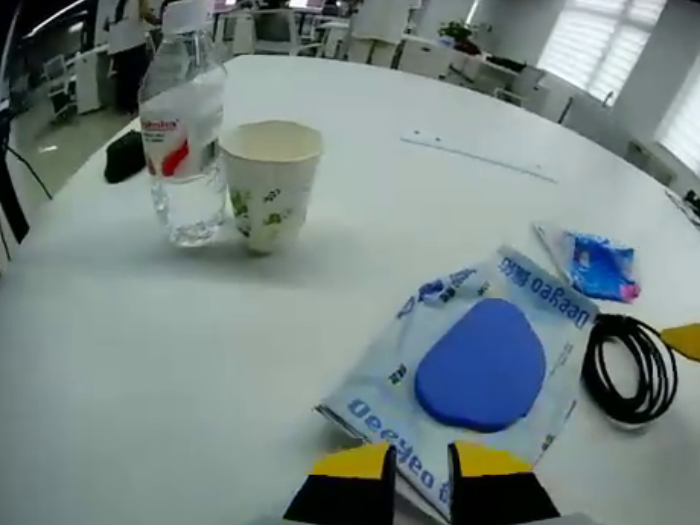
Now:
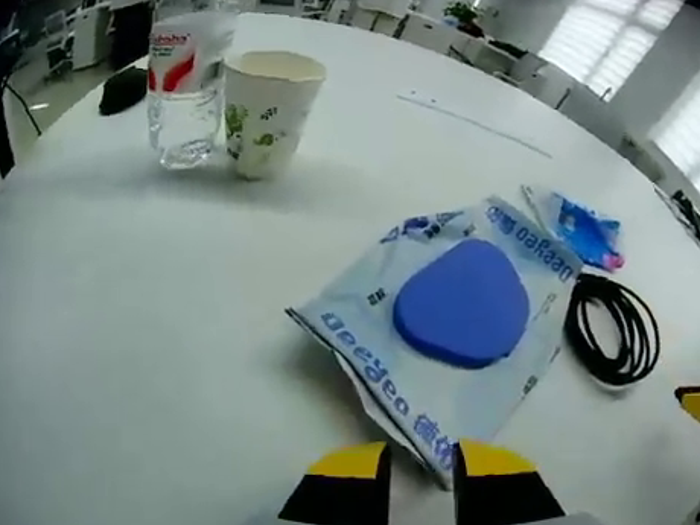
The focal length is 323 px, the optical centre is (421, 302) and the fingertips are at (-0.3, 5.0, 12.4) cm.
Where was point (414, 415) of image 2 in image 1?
[439, 484]
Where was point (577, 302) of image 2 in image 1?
[594, 345]
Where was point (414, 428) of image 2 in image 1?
[439, 497]
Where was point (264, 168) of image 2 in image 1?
[274, 242]
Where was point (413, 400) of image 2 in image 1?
[437, 471]
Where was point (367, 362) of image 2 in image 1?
[393, 444]
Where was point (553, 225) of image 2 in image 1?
[567, 266]
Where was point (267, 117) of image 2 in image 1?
[271, 199]
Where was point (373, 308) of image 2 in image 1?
[396, 386]
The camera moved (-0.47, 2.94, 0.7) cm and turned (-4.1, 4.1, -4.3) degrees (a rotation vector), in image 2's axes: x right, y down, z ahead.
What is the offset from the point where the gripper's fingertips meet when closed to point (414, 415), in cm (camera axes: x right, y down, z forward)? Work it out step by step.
Same point in image 1: (439, 484)
Lens distortion: too large to triangulate
Depth ≈ 13.9 cm
Right of the camera ≈ -0.3 cm
Down from the camera ≈ 5.1 cm
Offset = (right, down, depth) - fingertips = (-0.3, 5.1, 13.9) - (-0.3, 5.0, 12.4) = (0.0, 0.1, 1.5) cm
Between the fingers? maybe
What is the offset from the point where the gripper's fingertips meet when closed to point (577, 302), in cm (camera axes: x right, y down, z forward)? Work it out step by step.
Same point in image 1: (594, 345)
Lens distortion: too large to triangulate
Depth ≈ 24.9 cm
Right of the camera ≈ 13.2 cm
Down from the camera ≈ 0.0 cm
Offset = (right, down, depth) - fingertips = (13.2, 0.0, 24.9) - (-0.3, 5.0, 12.4) = (13.5, -5.0, 12.5) cm
Between the fingers? no
